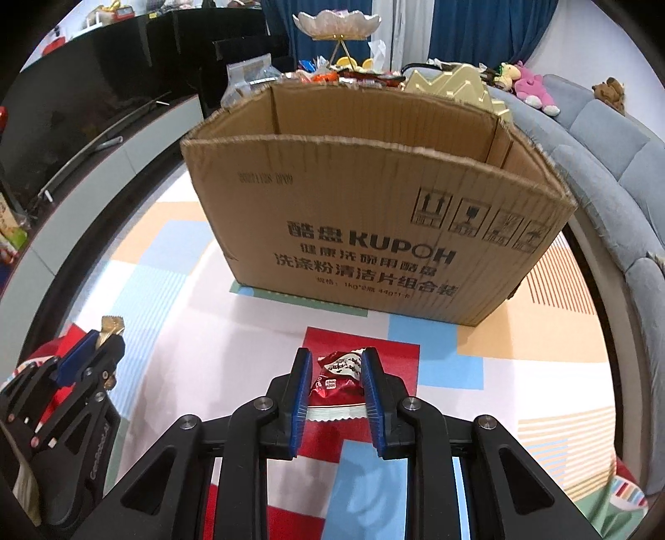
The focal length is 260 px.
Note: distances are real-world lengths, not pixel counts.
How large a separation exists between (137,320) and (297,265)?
197mm

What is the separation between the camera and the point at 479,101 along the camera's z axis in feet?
0.798

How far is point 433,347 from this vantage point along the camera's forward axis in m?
0.206

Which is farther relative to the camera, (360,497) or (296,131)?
(296,131)

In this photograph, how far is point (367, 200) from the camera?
0.130 m

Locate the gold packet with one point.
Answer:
(112, 324)

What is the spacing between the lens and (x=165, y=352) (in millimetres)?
199

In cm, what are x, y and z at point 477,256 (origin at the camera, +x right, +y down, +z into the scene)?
(8.8, -1.9, 14.3)

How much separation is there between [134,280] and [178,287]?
0.083 metres

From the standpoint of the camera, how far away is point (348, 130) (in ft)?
0.747

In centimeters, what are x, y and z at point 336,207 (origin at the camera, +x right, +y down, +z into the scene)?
(0.0, -4.4, 13.8)

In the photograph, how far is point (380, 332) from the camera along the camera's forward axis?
21.5 cm

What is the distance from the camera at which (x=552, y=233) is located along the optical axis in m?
0.110

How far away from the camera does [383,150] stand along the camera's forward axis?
10.3 cm

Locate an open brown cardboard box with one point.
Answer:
(374,232)

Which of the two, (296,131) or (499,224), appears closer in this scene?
(499,224)

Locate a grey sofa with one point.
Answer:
(614,165)

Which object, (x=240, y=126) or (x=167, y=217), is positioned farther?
(x=167, y=217)

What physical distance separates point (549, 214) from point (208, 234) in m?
0.337

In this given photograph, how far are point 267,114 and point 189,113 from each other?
5.021 ft

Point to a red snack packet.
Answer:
(339, 384)
